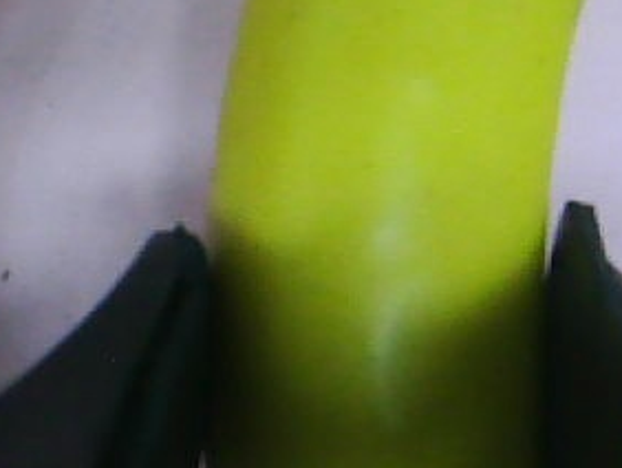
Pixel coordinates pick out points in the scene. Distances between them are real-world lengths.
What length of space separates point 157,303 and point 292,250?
0.051 ft

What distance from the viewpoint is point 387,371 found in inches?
4.38

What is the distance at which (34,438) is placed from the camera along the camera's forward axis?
8.4 cm

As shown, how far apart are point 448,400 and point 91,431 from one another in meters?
0.04

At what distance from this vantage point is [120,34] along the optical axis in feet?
0.48

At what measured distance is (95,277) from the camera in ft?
0.48

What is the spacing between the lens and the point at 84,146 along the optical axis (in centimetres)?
14.7

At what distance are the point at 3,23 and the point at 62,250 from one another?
0.100 feet

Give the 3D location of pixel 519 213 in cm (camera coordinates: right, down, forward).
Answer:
(2.3, -0.2, 11.7)

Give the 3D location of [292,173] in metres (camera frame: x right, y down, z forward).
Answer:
(-0.002, -0.006, 0.113)

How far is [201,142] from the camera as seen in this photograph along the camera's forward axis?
150 millimetres

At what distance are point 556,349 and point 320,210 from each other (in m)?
0.03

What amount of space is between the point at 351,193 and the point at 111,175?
1.90 inches

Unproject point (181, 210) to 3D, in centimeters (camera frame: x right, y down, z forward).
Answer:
(-1.7, -0.3, 15.0)

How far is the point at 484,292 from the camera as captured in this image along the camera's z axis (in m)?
0.11

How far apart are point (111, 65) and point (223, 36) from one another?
0.052ft

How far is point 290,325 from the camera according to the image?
114 millimetres

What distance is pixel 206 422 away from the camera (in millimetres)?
123
